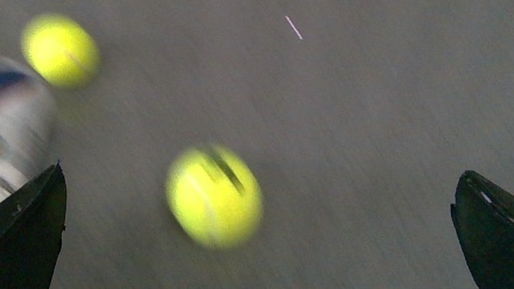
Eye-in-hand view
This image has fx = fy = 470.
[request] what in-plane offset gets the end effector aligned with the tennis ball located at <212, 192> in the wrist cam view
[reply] left: 1.0 centimetres, down: 16.6 centimetres
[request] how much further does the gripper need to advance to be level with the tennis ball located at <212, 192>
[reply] 16.8 centimetres
